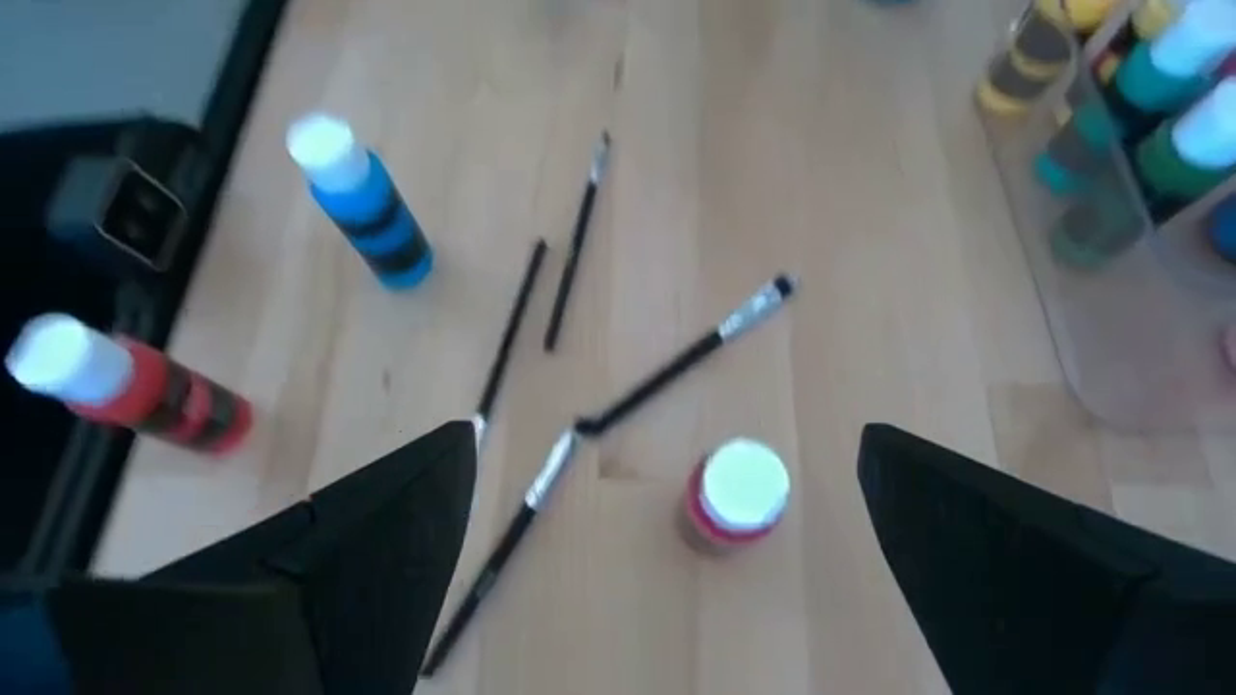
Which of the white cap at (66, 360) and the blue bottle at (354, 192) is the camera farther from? blue bottle
